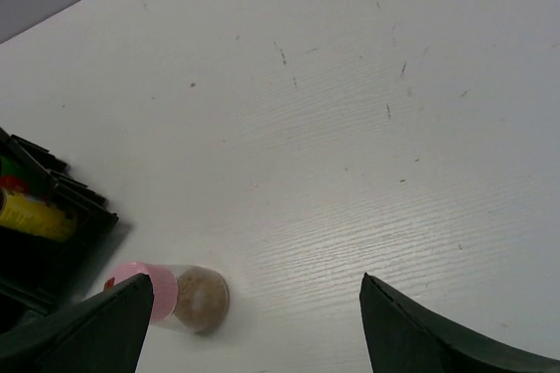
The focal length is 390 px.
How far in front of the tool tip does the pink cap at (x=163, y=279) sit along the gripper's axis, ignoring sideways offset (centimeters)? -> 8.3
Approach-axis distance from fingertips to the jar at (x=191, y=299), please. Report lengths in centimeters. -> 8.6
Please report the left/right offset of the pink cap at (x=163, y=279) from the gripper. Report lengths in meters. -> left by 0.078
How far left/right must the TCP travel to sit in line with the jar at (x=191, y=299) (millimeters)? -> left by 63
